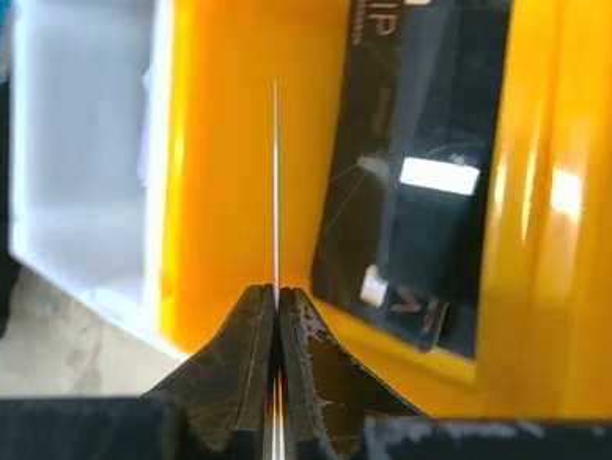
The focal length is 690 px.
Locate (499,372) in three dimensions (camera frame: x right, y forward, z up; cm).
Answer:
(3.7, 13.4, -2.7)

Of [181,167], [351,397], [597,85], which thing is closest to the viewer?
[351,397]

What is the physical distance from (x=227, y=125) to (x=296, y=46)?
36 millimetres

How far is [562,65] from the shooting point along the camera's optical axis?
120mm

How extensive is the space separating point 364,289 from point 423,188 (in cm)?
4.2

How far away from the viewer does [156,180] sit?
214mm

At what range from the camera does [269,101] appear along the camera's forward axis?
21.8 centimetres

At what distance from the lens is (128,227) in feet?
1.083

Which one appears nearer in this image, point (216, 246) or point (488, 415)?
point (488, 415)

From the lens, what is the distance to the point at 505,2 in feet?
0.602

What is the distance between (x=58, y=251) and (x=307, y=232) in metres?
0.133

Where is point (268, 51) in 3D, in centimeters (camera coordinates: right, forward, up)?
(-1.2, 21.2, 5.6)

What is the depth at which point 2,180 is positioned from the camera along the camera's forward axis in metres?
0.400

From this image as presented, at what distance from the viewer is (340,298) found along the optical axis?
23.7cm

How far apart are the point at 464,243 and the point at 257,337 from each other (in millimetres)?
107

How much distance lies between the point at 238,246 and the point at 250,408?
5.66 inches

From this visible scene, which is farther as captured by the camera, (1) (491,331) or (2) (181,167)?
(2) (181,167)

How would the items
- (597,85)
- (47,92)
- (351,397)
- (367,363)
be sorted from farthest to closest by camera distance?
(47,92), (367,363), (597,85), (351,397)

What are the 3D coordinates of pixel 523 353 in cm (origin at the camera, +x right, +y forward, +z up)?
(4.1, 13.1, -2.3)

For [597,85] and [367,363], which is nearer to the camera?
[597,85]

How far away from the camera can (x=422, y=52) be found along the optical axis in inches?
8.00

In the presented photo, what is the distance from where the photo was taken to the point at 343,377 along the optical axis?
3.60 inches

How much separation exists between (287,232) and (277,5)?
7.6 centimetres
